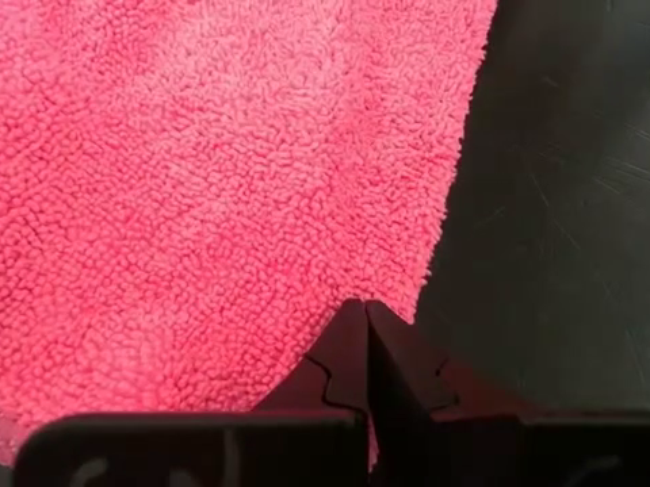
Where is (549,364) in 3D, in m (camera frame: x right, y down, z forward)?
(0.055, 0.030, 0.106)

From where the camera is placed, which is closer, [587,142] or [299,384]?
[299,384]

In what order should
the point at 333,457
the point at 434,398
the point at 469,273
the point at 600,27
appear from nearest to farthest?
the point at 333,457 < the point at 434,398 < the point at 469,273 < the point at 600,27

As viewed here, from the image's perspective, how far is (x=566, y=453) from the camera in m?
0.036

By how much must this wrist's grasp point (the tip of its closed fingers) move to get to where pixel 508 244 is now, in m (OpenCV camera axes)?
(0.038, -0.020, 0.006)

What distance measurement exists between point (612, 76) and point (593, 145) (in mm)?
27

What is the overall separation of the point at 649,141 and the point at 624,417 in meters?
0.125

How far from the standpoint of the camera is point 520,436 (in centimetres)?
3.7

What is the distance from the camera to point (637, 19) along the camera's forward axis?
14.3 centimetres

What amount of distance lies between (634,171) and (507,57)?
50mm

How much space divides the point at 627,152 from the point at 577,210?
0.027 metres

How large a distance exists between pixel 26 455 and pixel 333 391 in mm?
38

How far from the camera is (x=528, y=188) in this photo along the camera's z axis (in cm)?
12.1

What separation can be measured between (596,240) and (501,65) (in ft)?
0.194

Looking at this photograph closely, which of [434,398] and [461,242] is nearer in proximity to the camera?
[434,398]

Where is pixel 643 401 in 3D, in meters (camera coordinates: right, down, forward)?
(0.078, 0.038, 0.105)

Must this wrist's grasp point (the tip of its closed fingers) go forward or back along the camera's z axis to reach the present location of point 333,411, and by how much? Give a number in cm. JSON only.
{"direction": "back", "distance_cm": 7.2}

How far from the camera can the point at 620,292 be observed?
113 millimetres

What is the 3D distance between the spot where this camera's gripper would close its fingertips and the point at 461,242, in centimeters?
3.3

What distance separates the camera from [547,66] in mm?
135

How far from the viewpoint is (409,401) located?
6.6 centimetres

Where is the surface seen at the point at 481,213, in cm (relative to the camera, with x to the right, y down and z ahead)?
(4.2, -0.8, 11.7)

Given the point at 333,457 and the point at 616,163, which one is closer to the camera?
the point at 333,457

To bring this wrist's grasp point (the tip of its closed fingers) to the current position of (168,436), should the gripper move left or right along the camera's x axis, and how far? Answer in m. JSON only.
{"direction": "left", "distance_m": 0.023}

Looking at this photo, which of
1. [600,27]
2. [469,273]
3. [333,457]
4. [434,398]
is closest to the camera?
[333,457]

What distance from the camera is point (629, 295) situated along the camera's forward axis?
11.3 cm

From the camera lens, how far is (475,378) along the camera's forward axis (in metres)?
0.067
